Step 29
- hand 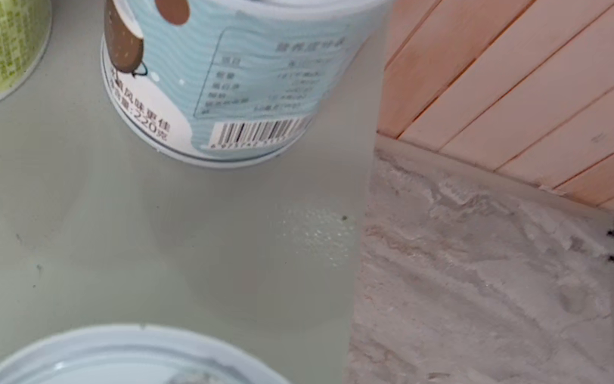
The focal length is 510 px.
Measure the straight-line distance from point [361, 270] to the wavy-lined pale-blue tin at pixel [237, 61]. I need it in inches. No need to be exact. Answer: 19
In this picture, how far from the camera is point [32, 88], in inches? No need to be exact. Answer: 6
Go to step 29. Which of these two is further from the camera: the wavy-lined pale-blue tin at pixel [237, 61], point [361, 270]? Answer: point [361, 270]
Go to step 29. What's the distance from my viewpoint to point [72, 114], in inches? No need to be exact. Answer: 6
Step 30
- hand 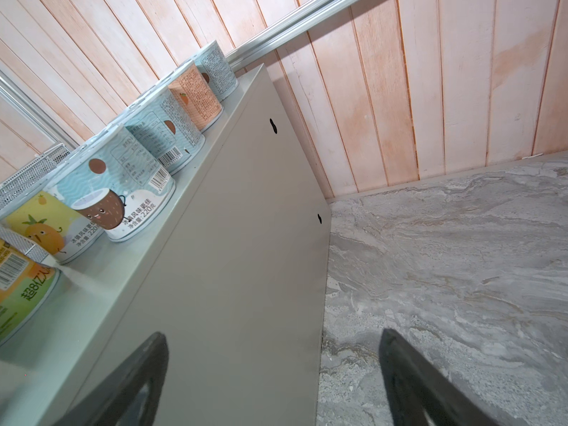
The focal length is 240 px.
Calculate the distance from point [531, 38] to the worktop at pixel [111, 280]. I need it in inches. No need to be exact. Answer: 24
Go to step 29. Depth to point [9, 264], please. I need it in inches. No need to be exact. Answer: 5
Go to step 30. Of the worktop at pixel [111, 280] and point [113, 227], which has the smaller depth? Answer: worktop at pixel [111, 280]
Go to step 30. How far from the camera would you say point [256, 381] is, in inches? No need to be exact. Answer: 10
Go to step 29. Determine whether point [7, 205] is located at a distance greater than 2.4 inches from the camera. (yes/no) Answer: yes
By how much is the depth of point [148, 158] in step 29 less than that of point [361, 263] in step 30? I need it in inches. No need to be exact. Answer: 13
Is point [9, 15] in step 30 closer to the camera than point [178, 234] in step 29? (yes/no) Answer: no
